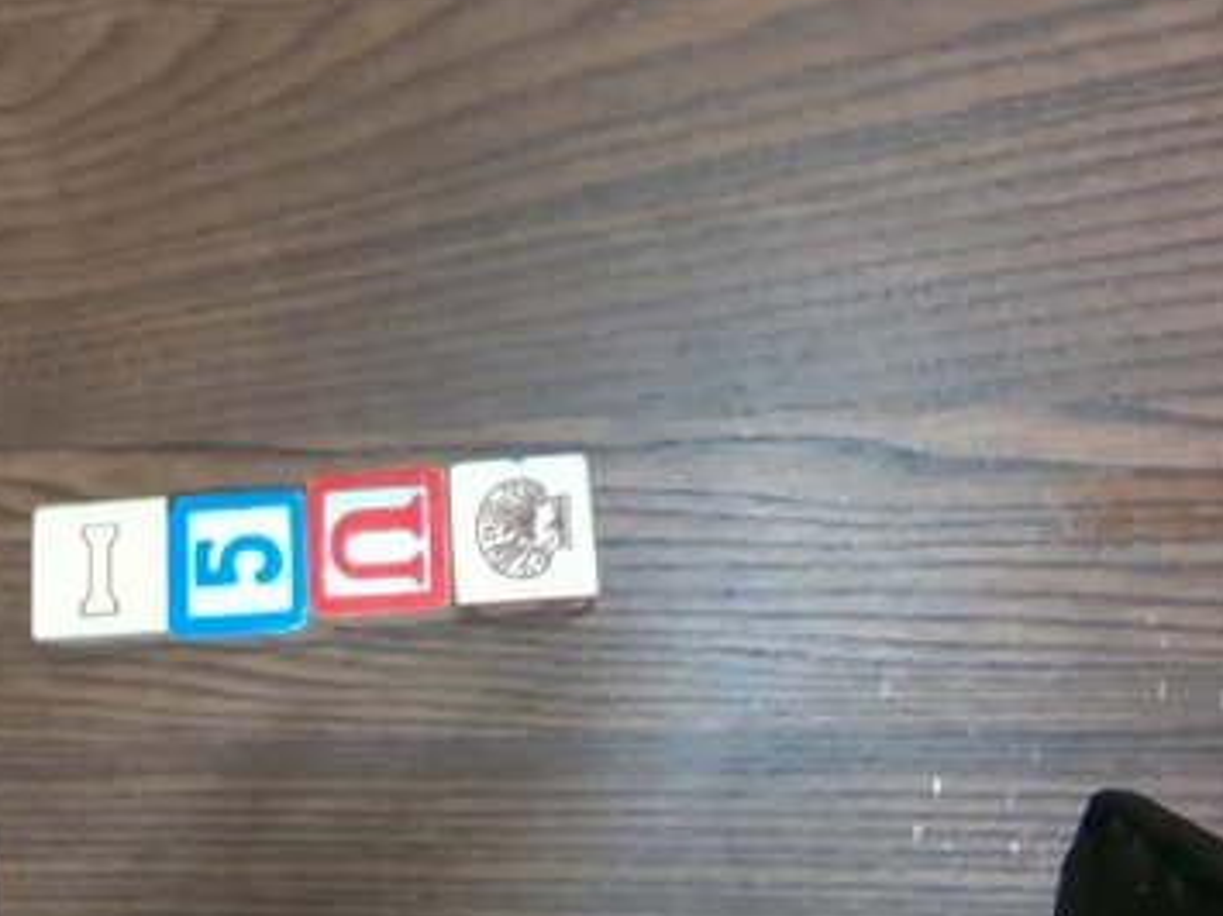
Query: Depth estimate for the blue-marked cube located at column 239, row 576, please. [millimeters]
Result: 236 millimeters.
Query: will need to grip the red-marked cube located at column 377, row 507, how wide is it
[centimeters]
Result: 2.9 centimeters.
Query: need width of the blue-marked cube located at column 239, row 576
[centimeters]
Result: 2.9 centimeters.
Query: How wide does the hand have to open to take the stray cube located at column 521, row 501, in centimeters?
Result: 2.9 centimeters.
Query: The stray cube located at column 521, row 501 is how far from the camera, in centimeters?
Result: 23.4 centimeters.
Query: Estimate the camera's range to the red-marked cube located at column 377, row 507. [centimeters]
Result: 23.6 centimeters.
